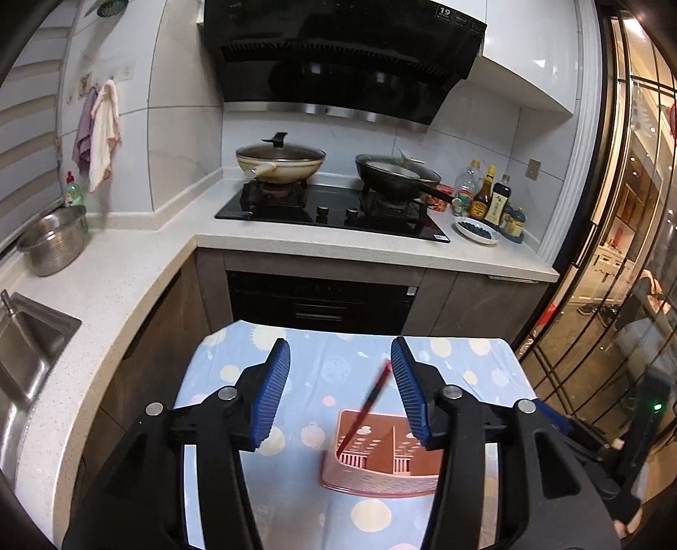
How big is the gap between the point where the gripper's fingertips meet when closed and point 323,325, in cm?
75.1

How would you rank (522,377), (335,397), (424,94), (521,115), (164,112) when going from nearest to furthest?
(335,397), (522,377), (164,112), (424,94), (521,115)

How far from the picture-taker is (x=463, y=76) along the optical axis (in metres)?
0.614

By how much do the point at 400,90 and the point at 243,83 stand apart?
0.623m

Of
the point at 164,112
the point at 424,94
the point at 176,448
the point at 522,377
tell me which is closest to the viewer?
the point at 176,448

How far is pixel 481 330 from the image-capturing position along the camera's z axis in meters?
0.943

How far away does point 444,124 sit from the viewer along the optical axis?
1009 millimetres

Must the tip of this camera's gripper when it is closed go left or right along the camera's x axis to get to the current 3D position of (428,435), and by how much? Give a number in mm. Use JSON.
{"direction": "right", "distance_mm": 27}

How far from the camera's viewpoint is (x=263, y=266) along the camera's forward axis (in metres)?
0.719

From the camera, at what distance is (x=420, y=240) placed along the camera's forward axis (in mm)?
792

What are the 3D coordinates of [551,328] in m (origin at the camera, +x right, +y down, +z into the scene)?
(0.976, 0.247, 0.883)

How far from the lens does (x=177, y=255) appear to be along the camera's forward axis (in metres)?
0.544

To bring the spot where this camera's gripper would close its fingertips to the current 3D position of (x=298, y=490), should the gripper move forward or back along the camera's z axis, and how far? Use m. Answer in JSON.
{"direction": "forward", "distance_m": 0.118}

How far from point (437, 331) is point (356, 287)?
39.1 cm

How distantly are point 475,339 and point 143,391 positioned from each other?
0.749m

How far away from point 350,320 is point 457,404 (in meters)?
0.802

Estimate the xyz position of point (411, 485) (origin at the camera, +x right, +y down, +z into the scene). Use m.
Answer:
(0.079, 0.229, 0.205)

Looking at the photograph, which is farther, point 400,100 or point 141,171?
point 400,100

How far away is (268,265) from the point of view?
71.7cm

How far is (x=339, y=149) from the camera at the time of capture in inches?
42.23

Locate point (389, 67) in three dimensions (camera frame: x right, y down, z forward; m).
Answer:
(0.183, -0.747, 0.706)

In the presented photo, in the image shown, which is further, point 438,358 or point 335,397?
point 438,358

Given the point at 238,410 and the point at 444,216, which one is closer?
the point at 238,410

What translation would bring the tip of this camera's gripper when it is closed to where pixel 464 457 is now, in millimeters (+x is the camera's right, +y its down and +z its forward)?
(33, 13, -81)

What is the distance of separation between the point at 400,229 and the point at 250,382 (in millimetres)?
785

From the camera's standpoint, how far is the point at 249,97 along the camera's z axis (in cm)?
84.6

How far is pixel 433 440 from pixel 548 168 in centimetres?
129.1
